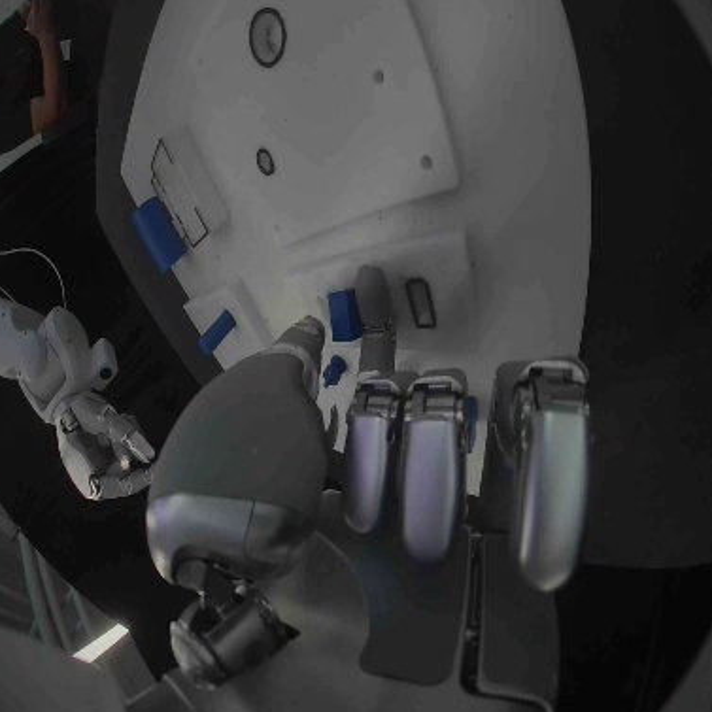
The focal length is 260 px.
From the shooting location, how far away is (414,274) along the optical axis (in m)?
0.116

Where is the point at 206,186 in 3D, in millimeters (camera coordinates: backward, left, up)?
(-148, 104, 97)

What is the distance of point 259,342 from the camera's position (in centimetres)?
23.0

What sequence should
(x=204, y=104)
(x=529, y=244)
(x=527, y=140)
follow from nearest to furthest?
(x=527, y=140) → (x=529, y=244) → (x=204, y=104)

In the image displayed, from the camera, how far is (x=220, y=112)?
0.357ft

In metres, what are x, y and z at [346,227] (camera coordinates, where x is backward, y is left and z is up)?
(-0.127, 0.004, 0.053)

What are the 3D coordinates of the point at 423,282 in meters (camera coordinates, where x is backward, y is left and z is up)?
(-0.114, -0.031, 0.027)

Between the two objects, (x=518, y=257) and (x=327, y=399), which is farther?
(x=327, y=399)

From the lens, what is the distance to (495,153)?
7.5 cm

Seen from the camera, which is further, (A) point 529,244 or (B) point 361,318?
(B) point 361,318

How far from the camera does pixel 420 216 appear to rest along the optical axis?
106 millimetres

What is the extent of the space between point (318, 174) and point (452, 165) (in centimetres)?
6.0

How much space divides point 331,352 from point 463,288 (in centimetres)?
11.7

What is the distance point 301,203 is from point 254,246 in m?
0.069

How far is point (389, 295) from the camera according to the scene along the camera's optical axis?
130mm

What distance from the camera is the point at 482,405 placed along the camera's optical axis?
0.496 ft

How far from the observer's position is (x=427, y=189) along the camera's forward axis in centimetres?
9.0

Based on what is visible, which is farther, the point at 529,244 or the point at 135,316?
the point at 135,316

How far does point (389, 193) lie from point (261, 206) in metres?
0.090

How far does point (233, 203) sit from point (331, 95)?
10.6 cm

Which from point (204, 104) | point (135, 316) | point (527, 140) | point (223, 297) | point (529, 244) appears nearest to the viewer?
point (527, 140)

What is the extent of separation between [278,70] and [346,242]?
77 mm

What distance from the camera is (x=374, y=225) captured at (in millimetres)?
119
